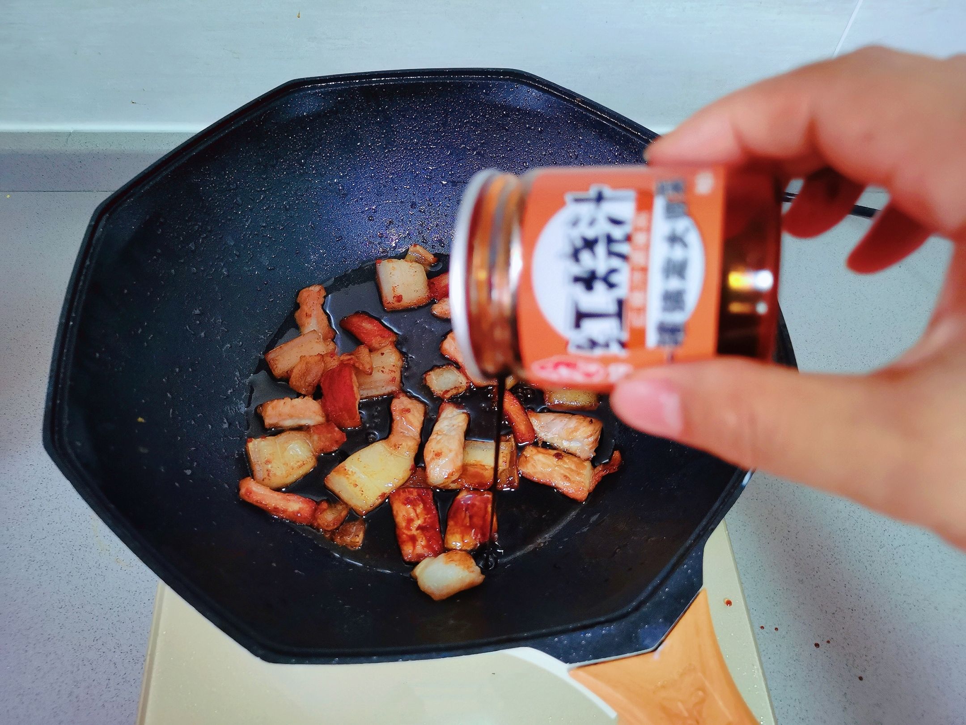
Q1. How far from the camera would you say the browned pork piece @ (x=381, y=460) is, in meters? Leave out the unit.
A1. 0.332

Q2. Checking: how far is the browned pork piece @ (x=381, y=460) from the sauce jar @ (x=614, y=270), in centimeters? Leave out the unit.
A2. 17.7

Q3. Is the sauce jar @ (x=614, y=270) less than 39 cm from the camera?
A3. yes

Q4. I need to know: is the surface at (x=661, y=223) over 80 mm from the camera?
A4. yes

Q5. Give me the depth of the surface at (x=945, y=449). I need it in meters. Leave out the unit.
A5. 0.162

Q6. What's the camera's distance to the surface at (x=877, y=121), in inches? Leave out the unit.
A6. 8.2

